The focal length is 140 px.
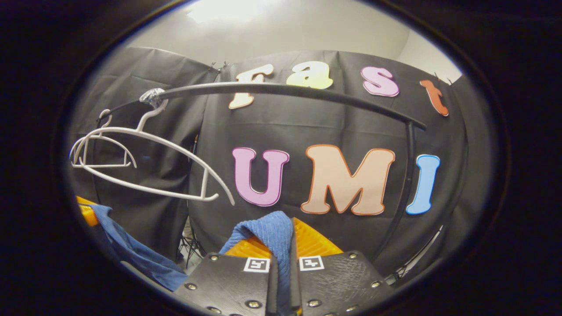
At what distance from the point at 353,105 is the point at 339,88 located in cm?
45.4

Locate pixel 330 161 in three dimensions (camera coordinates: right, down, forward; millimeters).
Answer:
(171, -1, 468)

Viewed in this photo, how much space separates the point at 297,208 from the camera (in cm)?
53.9

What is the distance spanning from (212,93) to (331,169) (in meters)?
0.438

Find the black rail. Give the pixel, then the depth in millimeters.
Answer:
(285, 90), 156 millimeters

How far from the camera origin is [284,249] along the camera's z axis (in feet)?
0.269

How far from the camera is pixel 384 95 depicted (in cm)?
42.2

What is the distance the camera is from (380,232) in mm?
394

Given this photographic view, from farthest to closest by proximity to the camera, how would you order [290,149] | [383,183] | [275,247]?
1. [290,149]
2. [383,183]
3. [275,247]

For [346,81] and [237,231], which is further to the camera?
[346,81]

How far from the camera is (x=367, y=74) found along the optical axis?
450 mm

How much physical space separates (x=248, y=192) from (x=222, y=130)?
40.2cm

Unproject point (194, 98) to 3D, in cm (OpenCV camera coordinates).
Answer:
(-58.5, -47.8, 70.9)

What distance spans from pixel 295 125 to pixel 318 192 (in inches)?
12.23

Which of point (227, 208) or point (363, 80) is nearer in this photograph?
point (363, 80)

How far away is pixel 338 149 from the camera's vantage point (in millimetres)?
458

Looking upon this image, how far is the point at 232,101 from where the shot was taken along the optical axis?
0.694 m

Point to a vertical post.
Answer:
[408, 175]

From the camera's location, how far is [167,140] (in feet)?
1.970

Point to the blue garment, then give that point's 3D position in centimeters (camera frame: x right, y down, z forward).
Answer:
[268,230], at (-1.1, 6.2, 9.8)
